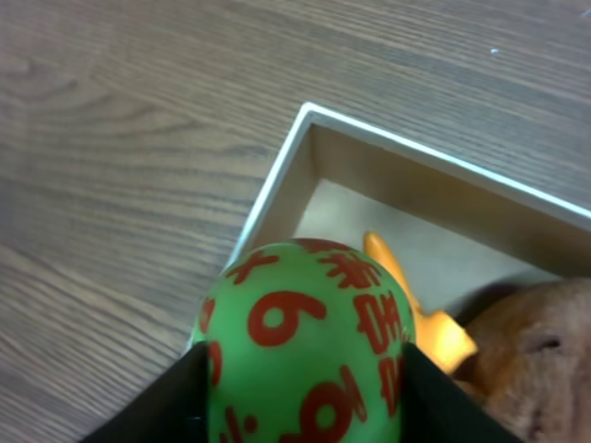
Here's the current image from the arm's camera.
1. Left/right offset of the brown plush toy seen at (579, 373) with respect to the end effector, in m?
0.092 to the right
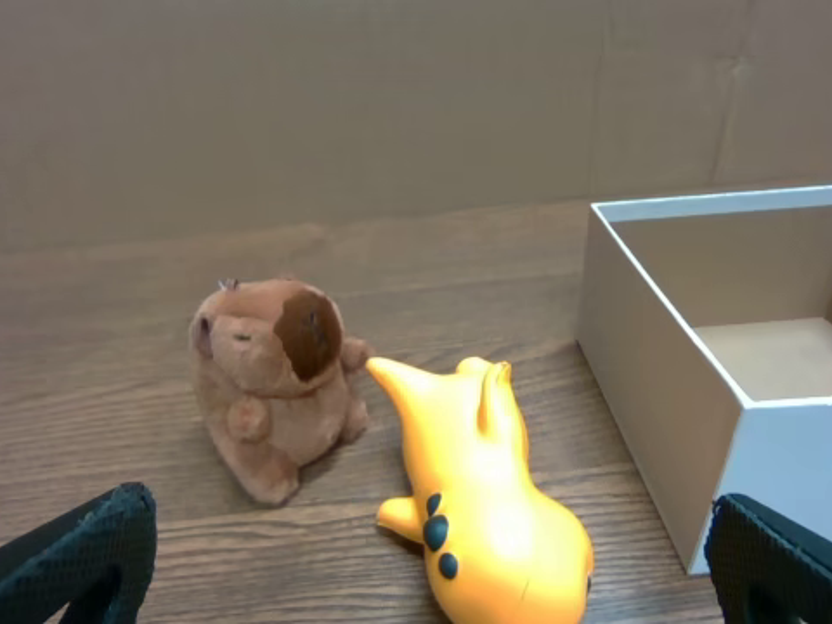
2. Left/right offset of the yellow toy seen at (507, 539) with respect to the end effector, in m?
0.026 to the right
